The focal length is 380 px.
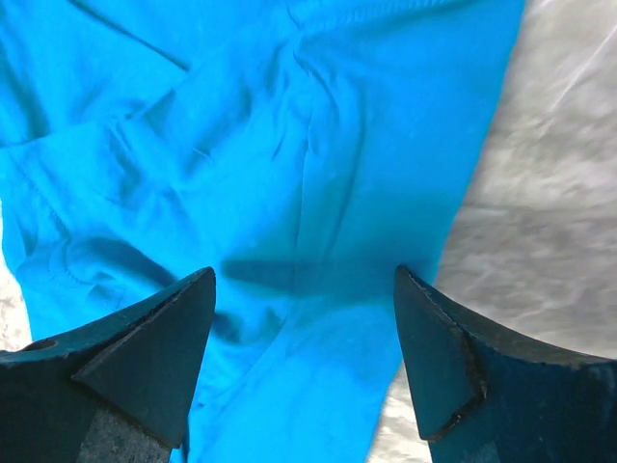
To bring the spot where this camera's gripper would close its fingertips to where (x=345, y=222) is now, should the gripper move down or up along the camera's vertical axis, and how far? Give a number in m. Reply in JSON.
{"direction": "up", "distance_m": 0.021}

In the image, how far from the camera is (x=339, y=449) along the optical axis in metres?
0.197

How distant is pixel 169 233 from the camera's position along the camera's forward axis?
0.181 m

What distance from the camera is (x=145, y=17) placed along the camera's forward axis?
0.156 m

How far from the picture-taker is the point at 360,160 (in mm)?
145

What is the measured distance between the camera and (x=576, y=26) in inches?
4.60

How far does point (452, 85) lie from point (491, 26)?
2.0cm

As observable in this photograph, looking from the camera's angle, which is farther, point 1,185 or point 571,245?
point 1,185

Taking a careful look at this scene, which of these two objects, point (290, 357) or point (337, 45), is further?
point (290, 357)

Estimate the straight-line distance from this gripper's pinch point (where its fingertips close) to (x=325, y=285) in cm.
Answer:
2.0

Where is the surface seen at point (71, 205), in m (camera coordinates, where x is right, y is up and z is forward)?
(-0.125, 0.012, 0.193)

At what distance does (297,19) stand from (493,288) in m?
0.127

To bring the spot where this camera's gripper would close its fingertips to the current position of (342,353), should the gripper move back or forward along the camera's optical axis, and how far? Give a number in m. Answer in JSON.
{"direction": "forward", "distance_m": 0.027}

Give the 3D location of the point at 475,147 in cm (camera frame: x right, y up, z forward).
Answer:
(5.7, 2.9, 13.4)

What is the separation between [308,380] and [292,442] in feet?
0.149

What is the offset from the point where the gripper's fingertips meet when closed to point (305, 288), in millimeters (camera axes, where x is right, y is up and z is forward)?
(0, -8, 19)

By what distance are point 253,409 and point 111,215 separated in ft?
0.408

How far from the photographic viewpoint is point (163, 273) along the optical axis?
18.8cm

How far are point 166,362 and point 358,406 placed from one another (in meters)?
0.116

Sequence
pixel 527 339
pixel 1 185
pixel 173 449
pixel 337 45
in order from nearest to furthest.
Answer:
pixel 527 339
pixel 173 449
pixel 337 45
pixel 1 185

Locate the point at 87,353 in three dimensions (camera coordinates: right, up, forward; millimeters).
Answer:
(-42, -23, 68)

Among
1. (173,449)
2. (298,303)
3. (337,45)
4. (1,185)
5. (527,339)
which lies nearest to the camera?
(527,339)

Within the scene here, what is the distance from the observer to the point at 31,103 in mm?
184

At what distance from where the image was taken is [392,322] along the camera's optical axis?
6.50 inches

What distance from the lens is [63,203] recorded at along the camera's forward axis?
19.4cm

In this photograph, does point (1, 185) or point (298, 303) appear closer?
point (298, 303)

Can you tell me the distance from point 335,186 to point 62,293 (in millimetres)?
173
